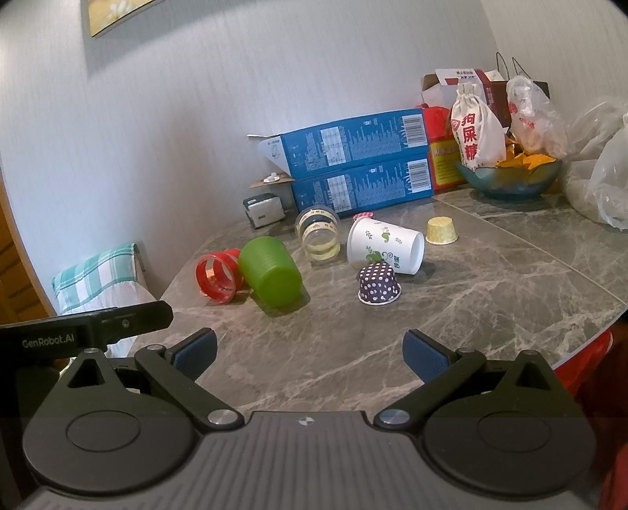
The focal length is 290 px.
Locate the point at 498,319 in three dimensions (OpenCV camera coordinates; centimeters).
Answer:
(17.8, 5.5, 23.0)

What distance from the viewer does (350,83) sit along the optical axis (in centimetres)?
76.1

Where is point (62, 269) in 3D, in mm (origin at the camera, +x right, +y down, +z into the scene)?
(-1016, 34, 885)

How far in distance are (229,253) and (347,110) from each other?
0.62 m

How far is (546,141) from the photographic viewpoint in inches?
14.93

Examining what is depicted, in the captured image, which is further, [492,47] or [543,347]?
[492,47]

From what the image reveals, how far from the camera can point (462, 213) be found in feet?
1.58

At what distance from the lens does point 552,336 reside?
18.4 cm

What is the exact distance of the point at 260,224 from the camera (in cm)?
74.5

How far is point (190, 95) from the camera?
28.83 inches

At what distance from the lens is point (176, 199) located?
0.85 meters

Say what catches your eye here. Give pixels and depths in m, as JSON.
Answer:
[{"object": "small purple dotted cup", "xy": [379, 285], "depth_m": 0.308}, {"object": "white paper cup", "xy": [387, 245], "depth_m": 0.336}]

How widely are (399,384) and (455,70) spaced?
888 millimetres

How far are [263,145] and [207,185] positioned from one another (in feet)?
1.13

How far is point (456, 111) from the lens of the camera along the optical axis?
50.2 cm

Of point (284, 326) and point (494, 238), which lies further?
point (494, 238)

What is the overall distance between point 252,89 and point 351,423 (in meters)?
0.90

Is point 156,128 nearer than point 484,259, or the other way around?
point 484,259
